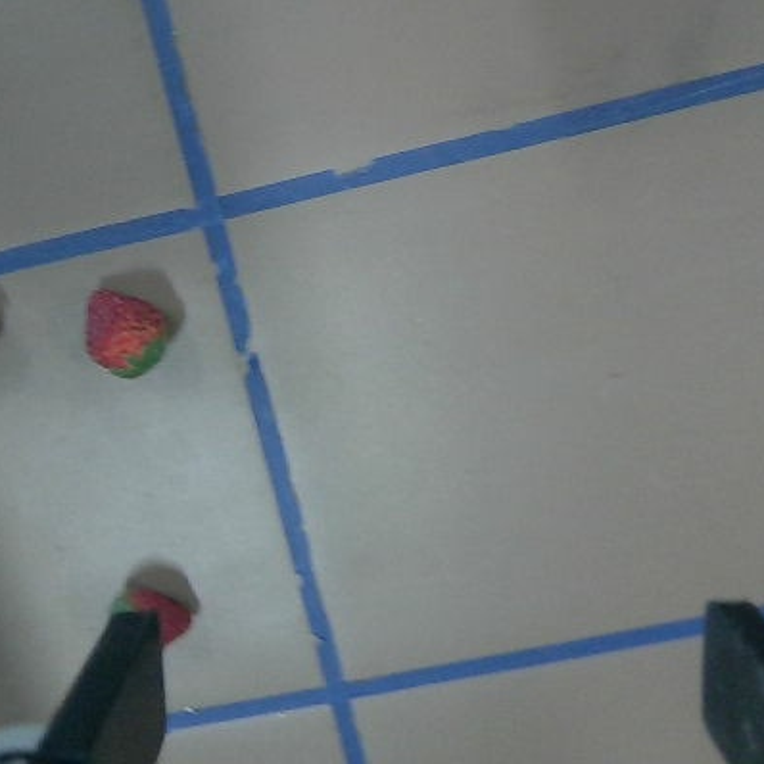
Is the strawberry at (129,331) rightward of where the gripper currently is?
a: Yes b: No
b
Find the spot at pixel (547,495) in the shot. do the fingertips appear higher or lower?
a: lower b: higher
a
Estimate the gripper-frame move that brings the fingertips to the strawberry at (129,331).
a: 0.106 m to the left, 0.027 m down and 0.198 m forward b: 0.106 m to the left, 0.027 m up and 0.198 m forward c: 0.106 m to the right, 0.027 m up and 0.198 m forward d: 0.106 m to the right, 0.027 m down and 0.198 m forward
b
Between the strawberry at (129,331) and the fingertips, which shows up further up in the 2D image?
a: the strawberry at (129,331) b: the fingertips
a
